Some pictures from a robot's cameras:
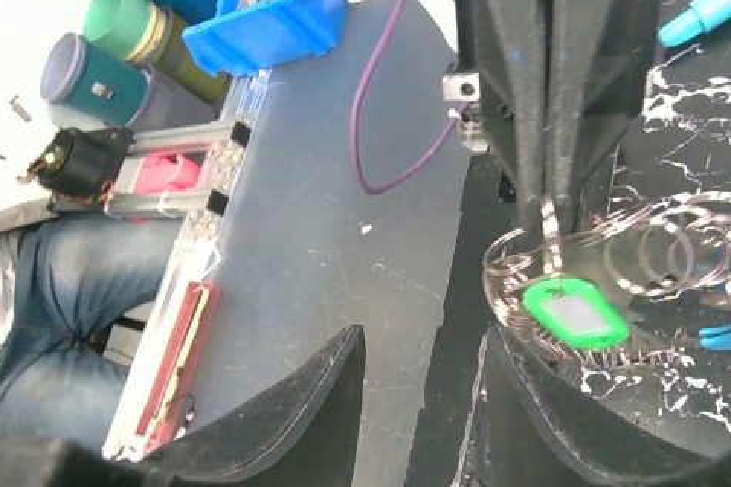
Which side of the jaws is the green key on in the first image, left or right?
right
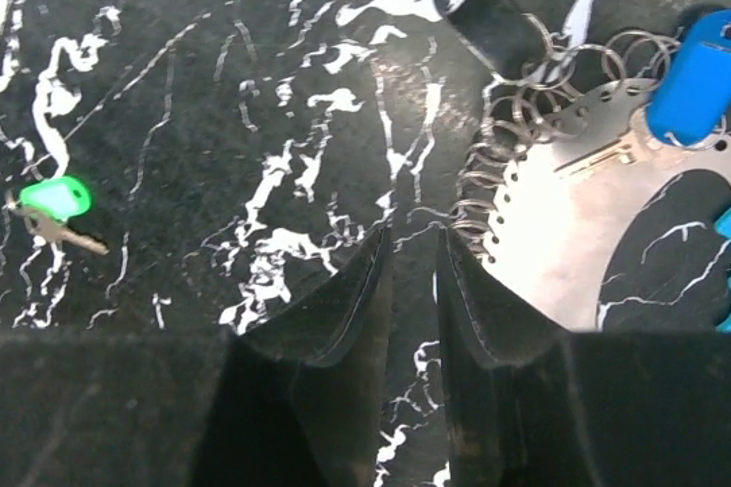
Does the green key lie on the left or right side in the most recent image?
left
